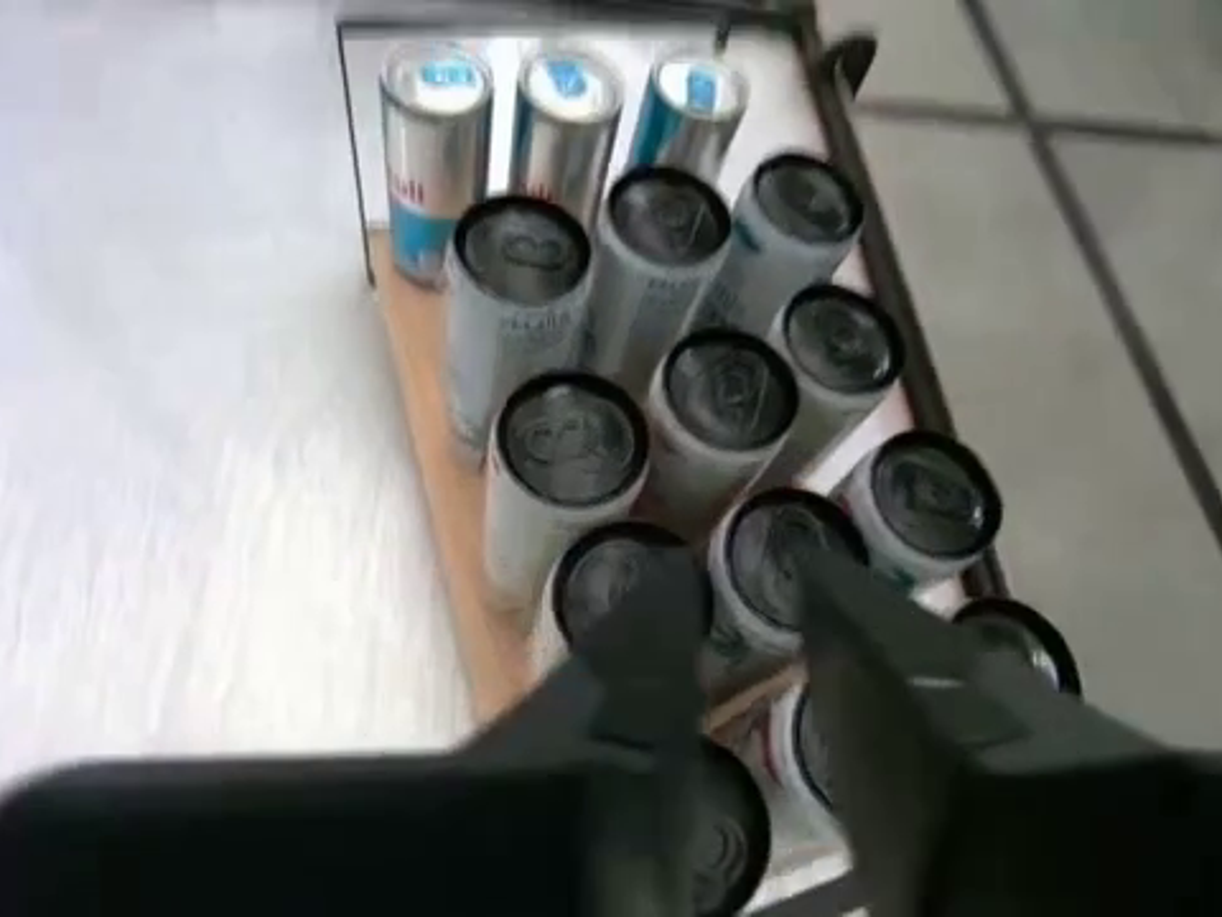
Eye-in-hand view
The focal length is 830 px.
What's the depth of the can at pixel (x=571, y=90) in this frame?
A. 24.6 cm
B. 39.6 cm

B

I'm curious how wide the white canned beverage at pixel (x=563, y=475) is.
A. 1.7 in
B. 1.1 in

A

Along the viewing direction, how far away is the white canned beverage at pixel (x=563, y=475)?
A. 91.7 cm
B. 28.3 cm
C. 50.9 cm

B

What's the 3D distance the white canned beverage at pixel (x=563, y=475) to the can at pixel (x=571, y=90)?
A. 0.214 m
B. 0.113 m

A

